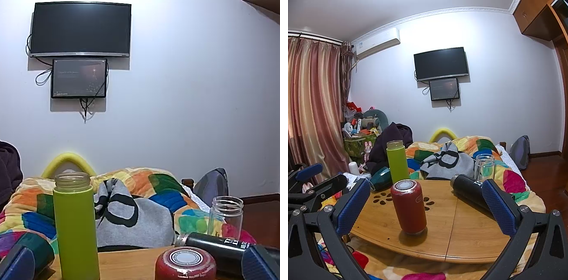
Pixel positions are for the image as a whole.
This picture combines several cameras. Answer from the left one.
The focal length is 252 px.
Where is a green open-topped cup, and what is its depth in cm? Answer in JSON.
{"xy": [75, 231], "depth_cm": 35.3}
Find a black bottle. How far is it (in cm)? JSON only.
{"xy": [229, 253], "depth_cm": 38.8}
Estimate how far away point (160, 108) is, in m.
1.94
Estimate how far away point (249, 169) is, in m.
2.31
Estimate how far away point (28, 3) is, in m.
1.46
